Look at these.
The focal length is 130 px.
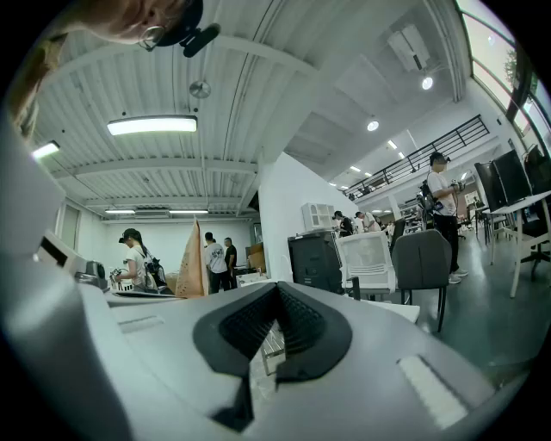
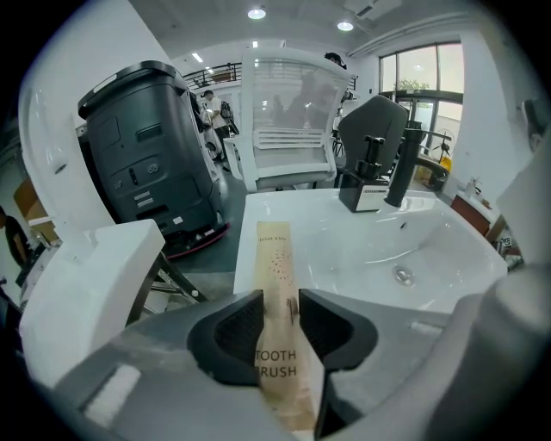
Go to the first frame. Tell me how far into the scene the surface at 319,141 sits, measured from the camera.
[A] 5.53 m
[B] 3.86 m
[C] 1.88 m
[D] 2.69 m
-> A
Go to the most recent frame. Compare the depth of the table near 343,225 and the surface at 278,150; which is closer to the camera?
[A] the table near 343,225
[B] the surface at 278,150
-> A
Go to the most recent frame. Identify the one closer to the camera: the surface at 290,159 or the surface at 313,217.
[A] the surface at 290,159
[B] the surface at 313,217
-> B
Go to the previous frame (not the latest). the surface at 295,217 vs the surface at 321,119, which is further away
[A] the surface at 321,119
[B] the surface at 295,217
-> A
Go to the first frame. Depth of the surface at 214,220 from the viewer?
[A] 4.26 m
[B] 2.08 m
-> A
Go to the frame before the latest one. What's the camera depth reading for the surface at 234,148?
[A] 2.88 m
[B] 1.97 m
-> B
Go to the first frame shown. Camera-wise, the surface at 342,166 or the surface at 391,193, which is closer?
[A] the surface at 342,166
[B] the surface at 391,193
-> B
